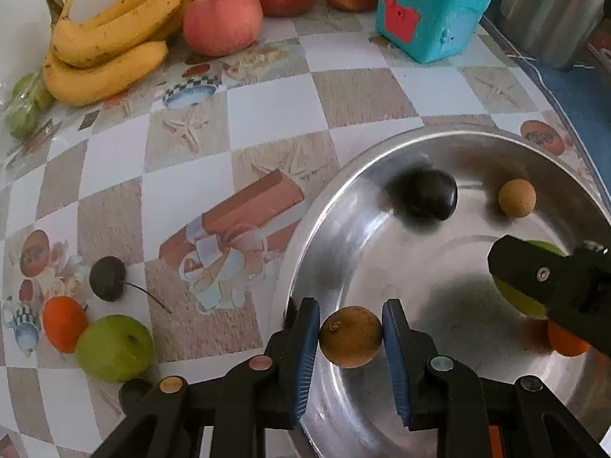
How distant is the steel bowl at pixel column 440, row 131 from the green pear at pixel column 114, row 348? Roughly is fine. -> That's roughly 21 cm.
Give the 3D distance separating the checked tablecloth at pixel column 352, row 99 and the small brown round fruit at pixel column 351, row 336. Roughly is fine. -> Approximately 17 cm.
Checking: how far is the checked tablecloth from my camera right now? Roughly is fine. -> I'd estimate 20 cm.
